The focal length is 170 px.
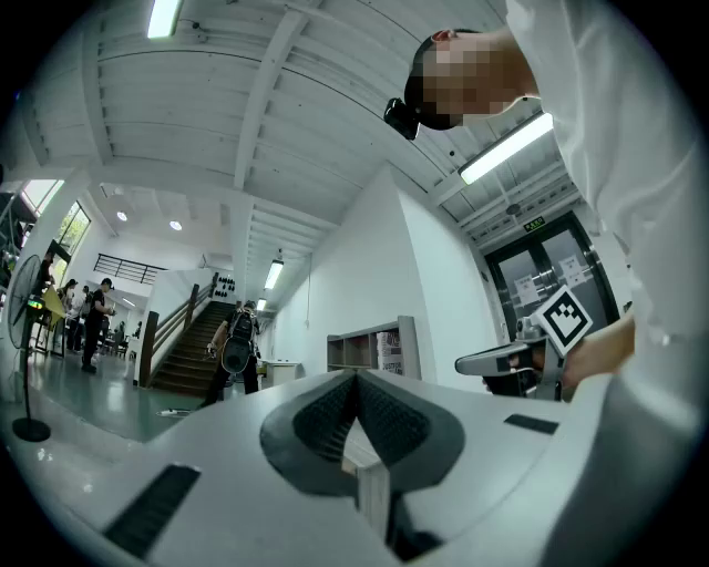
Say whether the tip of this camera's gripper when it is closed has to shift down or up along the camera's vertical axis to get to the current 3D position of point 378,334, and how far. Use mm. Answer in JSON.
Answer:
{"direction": "down", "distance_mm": 227}

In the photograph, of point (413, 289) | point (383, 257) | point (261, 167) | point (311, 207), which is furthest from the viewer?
point (311, 207)

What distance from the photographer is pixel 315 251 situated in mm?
2788

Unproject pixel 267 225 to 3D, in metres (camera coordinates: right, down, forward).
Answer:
(-1.267, -0.885, 2.238)

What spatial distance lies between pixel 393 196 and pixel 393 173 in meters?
0.375

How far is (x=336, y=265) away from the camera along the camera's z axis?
1.973 m

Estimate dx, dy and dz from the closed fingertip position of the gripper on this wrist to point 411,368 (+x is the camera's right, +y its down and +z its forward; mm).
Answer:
(289, 372, 667)

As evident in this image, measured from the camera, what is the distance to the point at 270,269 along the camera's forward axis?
8.737ft

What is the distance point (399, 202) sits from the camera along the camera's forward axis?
120.1 centimetres

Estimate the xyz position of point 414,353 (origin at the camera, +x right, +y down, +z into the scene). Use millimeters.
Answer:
(330, 370, 829)

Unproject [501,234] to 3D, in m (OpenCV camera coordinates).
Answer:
(2.592, -0.893, 2.297)

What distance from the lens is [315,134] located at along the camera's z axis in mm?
1205

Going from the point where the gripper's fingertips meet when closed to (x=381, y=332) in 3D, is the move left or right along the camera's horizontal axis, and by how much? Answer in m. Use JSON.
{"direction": "right", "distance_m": 0.149}

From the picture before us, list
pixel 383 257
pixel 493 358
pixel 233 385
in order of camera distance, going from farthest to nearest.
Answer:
pixel 233 385, pixel 383 257, pixel 493 358

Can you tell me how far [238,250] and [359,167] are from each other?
2.226 m

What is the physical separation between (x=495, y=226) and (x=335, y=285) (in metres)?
2.913

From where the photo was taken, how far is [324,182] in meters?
1.687

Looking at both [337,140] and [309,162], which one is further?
[309,162]

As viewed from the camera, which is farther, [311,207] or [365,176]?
[311,207]

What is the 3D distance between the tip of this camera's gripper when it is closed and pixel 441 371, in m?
0.893

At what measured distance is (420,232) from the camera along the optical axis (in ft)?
3.892

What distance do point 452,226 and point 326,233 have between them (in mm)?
1786

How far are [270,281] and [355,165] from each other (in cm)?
255.9

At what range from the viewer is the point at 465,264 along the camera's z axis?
1.623m

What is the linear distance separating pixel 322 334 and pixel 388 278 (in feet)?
3.895

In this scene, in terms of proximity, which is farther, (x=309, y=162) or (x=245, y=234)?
(x=245, y=234)

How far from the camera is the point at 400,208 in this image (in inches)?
46.43
